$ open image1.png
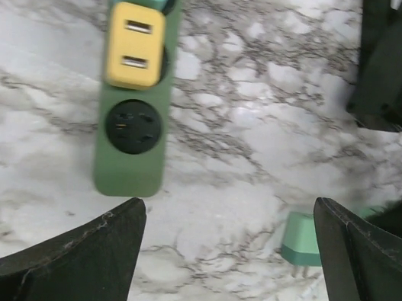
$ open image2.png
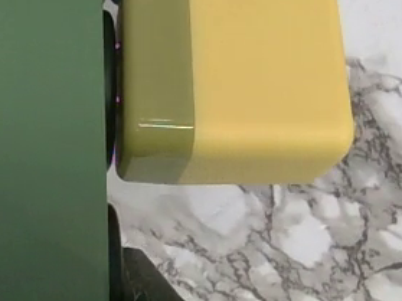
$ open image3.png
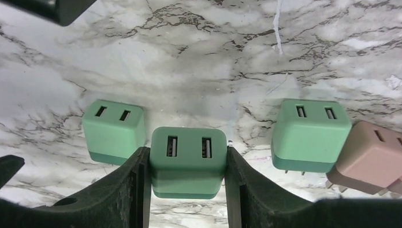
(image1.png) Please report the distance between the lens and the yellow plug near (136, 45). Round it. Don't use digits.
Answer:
eighteen centimetres
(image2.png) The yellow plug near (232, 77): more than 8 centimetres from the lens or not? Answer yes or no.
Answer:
yes
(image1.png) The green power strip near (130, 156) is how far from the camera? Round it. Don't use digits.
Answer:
twenty-three centimetres
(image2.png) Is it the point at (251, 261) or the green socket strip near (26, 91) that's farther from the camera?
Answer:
the point at (251, 261)
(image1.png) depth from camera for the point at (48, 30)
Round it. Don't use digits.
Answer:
twenty-four centimetres
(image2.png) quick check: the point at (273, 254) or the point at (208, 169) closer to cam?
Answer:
the point at (208, 169)
